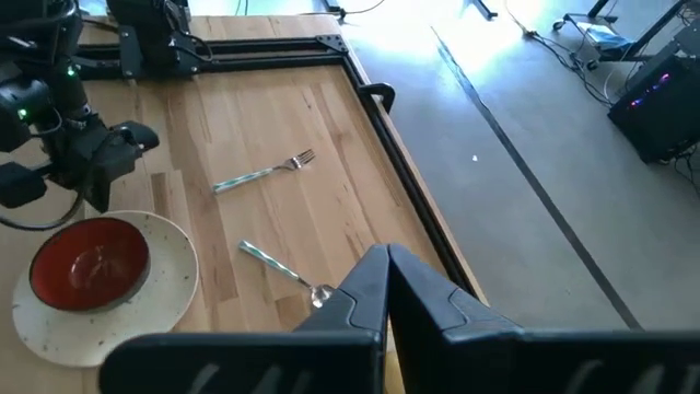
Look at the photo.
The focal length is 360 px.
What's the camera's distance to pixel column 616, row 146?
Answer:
7.8 feet
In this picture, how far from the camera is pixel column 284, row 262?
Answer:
1.8 feet
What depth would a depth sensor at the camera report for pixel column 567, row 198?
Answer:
6.6 feet
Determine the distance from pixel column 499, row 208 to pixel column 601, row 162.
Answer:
3.1 feet
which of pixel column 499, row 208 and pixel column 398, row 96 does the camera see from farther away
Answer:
pixel column 398, row 96
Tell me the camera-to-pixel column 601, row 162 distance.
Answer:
7.4 feet
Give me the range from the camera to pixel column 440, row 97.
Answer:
7.3 feet
